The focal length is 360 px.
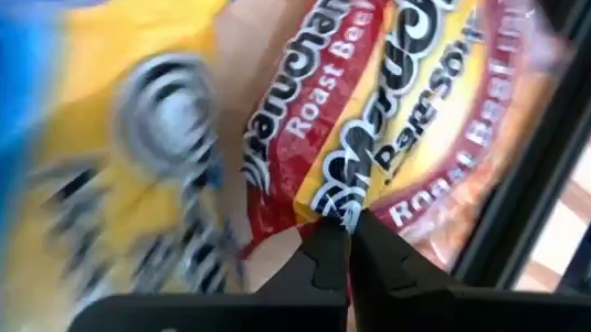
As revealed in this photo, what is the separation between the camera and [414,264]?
0.067 m

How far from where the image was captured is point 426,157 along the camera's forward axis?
122 mm

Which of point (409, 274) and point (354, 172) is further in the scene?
point (354, 172)

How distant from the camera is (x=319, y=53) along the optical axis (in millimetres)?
99

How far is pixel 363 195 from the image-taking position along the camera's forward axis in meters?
0.099

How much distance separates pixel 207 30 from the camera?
0.102 meters

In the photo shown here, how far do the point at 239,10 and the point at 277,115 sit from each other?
0.037 m

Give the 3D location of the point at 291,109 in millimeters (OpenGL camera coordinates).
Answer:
(-1, 15, -97)

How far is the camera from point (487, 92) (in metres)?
0.131

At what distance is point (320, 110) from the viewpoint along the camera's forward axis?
0.096 metres

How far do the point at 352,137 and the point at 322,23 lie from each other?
34 mm

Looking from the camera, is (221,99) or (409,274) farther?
(221,99)

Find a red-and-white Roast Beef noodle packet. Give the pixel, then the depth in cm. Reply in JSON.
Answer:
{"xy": [414, 126], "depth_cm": 11.3}

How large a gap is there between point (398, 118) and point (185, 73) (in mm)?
63

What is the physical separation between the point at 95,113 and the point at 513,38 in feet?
0.483

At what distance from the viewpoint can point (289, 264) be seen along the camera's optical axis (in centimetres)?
6.9

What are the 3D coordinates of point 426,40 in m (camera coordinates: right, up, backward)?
(0.041, 0.039, -0.109)

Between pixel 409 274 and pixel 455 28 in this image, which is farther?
pixel 455 28

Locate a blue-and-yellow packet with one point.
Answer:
(116, 149)
